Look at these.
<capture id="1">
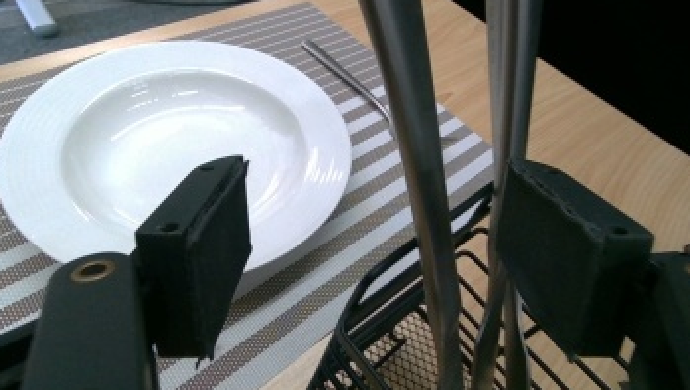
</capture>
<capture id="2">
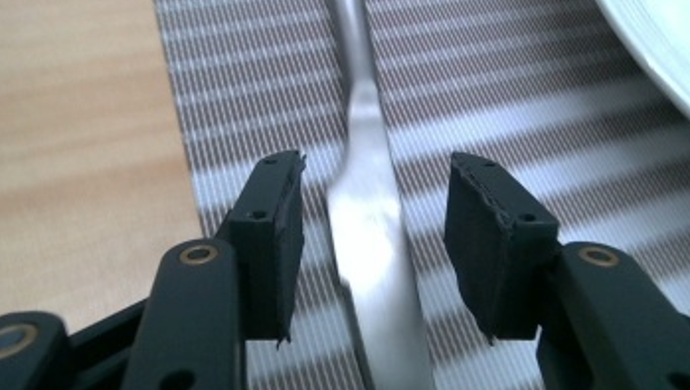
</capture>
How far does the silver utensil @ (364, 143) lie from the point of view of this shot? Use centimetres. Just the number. 12.8
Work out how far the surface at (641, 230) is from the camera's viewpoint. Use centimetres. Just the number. 13.1
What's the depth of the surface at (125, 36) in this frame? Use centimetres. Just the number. 13.5
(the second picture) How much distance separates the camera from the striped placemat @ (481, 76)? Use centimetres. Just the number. 14.8
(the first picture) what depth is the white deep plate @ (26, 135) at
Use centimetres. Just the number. 25.6
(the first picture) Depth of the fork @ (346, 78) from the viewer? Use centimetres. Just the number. 39.4
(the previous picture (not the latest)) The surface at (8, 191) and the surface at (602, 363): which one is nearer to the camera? surface at (8, 191)
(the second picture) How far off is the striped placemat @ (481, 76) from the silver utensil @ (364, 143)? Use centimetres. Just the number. 5.2
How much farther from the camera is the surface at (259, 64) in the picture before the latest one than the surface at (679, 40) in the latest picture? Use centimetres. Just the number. 18.3
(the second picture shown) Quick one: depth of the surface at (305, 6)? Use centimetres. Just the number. 14.9
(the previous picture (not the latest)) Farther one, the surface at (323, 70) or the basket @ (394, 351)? surface at (323, 70)
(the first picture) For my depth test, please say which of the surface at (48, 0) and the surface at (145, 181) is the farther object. surface at (48, 0)
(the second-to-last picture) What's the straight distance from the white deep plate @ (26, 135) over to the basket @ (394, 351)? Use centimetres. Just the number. 25.3
